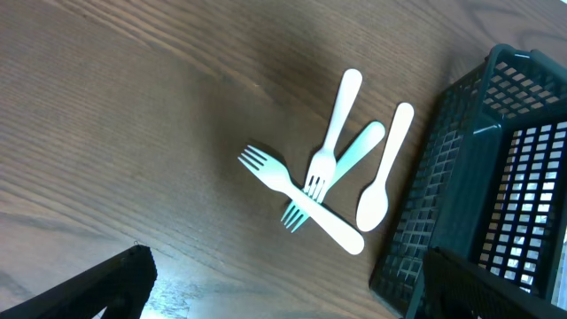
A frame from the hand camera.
### Which side edge of the frame is the dark basket at 481,207 farthest from: right or left?
a) right b) left
b

### When the dark basket at 481,207 is dragged toward the photo's centre, which side of it trails, left or right?
a) right b) left
a

